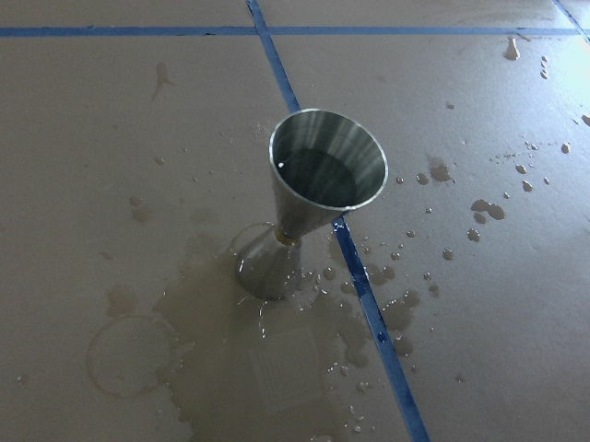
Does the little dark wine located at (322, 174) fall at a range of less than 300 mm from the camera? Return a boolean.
true
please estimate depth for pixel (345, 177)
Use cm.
18.4 cm
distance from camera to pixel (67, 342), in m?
0.217 m
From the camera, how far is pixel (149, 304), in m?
0.235 m
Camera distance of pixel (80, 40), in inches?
12.3 in
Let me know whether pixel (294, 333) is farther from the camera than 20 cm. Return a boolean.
true
